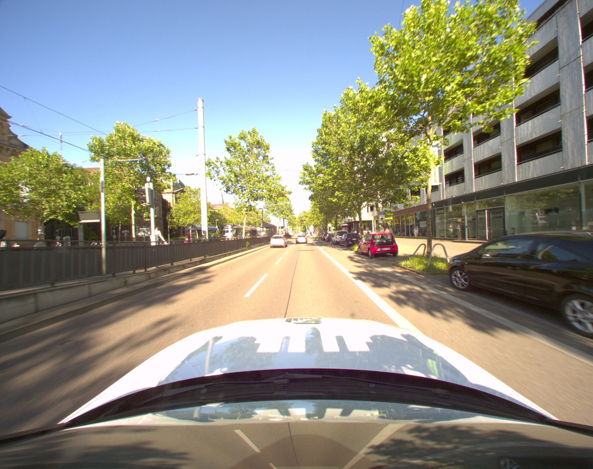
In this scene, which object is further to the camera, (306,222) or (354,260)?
(306,222)

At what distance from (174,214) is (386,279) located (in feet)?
194

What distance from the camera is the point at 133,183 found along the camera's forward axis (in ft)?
69.1

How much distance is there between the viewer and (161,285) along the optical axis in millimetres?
6828

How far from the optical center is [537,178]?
42.4 feet

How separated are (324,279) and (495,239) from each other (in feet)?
14.3

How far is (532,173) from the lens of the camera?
50.1 feet

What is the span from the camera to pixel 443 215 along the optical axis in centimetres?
2284

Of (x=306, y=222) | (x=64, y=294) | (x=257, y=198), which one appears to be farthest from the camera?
(x=306, y=222)

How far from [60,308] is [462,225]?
23.3 m

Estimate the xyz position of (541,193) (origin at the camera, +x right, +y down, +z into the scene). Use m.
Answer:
(16.18, -2.63, 14.88)

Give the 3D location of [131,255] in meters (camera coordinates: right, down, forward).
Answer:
(-5.00, 0.66, 6.55)

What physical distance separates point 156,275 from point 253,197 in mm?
15250

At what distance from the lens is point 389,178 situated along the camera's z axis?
13758 millimetres

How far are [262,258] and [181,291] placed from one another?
7645 millimetres

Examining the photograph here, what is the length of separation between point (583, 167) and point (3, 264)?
20.5 metres

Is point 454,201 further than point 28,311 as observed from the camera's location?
Yes

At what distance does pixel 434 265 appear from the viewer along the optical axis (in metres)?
7.99

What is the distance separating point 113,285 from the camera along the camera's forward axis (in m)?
5.73

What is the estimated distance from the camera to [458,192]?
886 inches

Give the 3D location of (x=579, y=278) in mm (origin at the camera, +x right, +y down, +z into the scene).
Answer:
(4006, 638, 3191)

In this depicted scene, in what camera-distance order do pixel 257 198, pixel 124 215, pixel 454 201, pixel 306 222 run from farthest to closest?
pixel 306 222 → pixel 124 215 → pixel 257 198 → pixel 454 201

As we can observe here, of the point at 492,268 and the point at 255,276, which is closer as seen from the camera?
the point at 492,268
